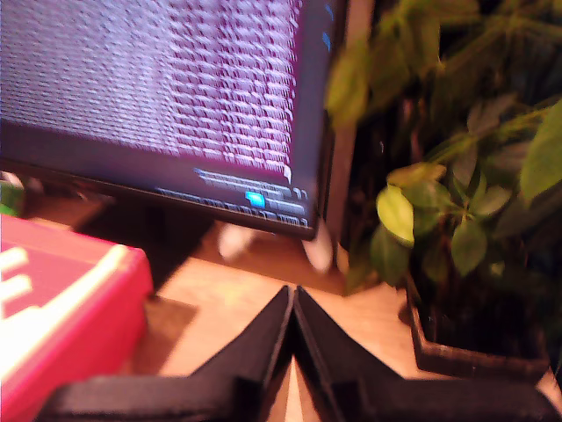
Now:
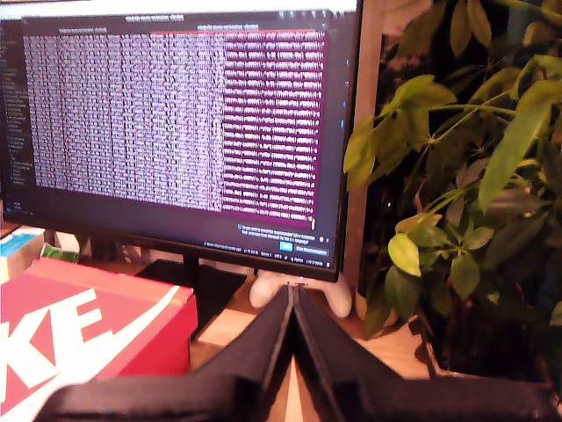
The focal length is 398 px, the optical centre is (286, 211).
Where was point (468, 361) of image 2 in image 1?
[456, 325]
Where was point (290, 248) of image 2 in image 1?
[260, 200]
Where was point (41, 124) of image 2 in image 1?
out of view
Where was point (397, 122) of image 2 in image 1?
[399, 40]
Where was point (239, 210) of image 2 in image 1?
[199, 153]
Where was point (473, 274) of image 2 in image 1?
[478, 246]
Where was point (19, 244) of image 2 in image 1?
out of view
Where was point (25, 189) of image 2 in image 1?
out of view
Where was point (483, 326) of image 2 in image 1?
[477, 290]
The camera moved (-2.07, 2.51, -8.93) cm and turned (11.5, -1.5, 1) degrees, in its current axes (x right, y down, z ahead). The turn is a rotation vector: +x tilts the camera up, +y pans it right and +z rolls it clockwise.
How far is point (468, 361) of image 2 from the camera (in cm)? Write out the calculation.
In image 1: (456, 325)
Lens distortion: small
With the camera's turn undone = (456, 325) rotated by (-11.5, 1.5, -1) degrees = (486, 417)
Shift in y = 417 - 361 = 56 px
Pixels from centre = 417 - 211 = 206 px
Depth = (focal length * move down - pixels from centre * move ahead) / shift = (398 * 2.51 - 206 * (-8.93)) / 56 = (998.98 - (-1839.58)) / 56 = 2838.56 / 56 = 50.7 cm
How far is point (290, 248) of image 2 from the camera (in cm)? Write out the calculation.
In image 1: (260, 200)
Lens distortion: small
With the camera's turn undone = (260, 200) rotated by (-11.5, 1.5, -1) degrees = (271, 281)
Shift in y = 281 - 248 = 33 px
Pixels from centre = 281 - 211 = 70 px
Depth = (focal length * move down - pixels from centre * move ahead) / shift = (398 * 2.51 - 70 * (-8.93)) / 33 = (998.98 - (-625.1)) / 33 = 1624.08 / 33 = 49.2 cm
